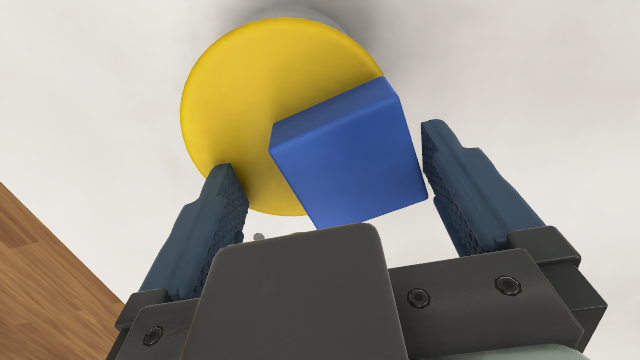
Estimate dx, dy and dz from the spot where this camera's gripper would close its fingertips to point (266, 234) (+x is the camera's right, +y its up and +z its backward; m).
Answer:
(-0.055, -0.059, -0.139)

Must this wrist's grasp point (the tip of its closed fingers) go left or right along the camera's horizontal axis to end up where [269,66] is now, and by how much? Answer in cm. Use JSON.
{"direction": "left", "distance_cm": 2.5}

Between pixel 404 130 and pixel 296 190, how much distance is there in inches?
2.03

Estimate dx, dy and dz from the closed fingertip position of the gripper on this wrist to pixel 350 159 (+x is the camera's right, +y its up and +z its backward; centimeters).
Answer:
(0.9, 0.1, 3.0)

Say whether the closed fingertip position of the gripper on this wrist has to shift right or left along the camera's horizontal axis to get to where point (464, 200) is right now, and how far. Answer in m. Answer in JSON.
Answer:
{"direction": "right", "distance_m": 0.042}

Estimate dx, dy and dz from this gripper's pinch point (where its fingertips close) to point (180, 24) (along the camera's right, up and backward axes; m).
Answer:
(-0.090, 0.089, -0.034)

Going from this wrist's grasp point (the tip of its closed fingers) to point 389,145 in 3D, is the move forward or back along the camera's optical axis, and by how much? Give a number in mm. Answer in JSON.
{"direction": "back", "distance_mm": 33}

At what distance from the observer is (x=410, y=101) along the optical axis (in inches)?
9.13

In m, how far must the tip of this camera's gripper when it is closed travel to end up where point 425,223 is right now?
0.18

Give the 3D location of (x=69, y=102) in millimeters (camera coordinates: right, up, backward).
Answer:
(-172, 53, -213)

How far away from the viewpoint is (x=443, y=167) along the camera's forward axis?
4.51 inches

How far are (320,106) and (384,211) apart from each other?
0.185 feet

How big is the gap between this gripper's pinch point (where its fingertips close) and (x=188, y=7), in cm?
13.1

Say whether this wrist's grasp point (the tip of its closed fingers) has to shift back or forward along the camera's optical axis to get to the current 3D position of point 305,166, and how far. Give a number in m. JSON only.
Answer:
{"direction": "back", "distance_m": 0.029}

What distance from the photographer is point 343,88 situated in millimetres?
137

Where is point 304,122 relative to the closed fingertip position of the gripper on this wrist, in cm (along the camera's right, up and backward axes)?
(-1.0, 1.7, 2.9)

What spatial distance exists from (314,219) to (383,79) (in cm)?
6.9

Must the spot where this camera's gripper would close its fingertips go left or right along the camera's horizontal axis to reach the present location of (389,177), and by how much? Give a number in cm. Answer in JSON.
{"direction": "right", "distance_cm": 2.6}

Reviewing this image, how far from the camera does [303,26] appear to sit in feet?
0.40

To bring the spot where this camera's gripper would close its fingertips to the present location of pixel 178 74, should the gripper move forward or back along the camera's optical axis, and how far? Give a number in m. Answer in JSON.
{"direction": "forward", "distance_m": 0.050}
